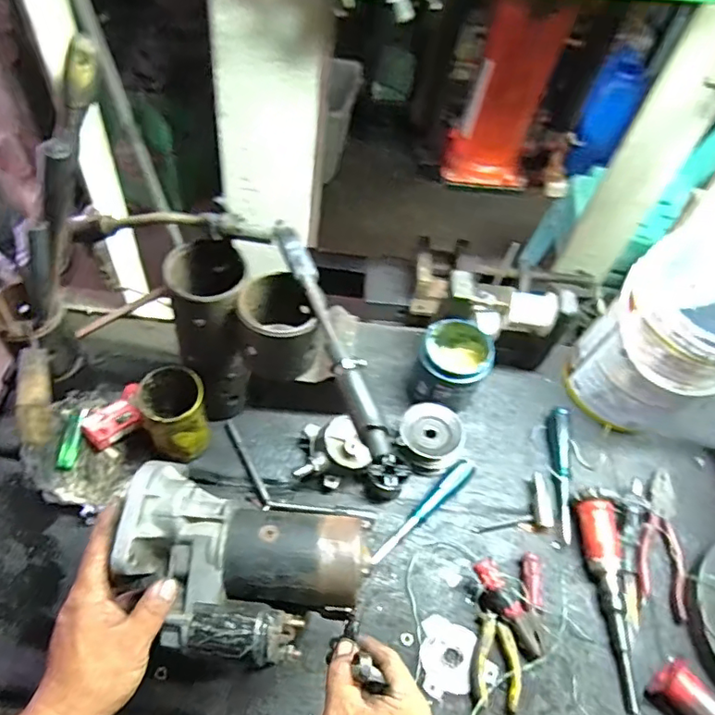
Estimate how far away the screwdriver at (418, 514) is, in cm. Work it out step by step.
Opposite edges: (469, 460), (373, 565)
Real size across the line of sight ≈ 17.4 cm
Size in the image = √((469 − 373)² + (565 − 460)²) = 142 px
Focal length ≈ 550 px
Depth = focal length × real size ÷ size in the image = 550 × 17.4 ÷ 142 = 67.4 cm
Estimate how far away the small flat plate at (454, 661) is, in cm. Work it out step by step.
Opposite edges: (439, 614), (439, 701)
Real size across the line of sight ≈ 9.6 cm
Size in the image = 701 − 614 = 87 px
Depth = focal length × real size ÷ size in the image = 550 × 9.6 ÷ 87 = 60.7 cm
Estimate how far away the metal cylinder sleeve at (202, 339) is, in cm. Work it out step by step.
Opposite edges: (203, 237), (210, 420)
Real size across the line of sight ≈ 22.4 cm
Size in the image = √((210 − 203)² + (420 − 237)²) = 183 px
Depth = focal length × real size ÷ size in the image = 550 × 22.4 ÷ 183 = 67.3 cm
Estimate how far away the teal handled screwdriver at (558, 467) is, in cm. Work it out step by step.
Opposite edges: (556, 407), (562, 544)
Real size across the line of sight ≈ 17.4 cm
Size in the image = √((562 − 556)² + (544 − 407)²) = 137 px
Depth = focal length × real size ÷ size in the image = 550 × 17.4 ÷ 137 = 69.9 cm
